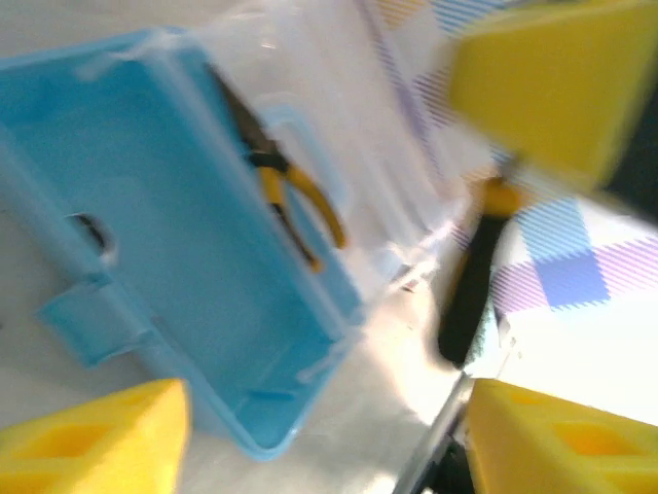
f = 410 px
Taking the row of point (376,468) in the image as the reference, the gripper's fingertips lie above it.
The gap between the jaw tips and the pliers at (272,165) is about 21.8 cm.
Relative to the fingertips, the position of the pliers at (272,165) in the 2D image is higher.
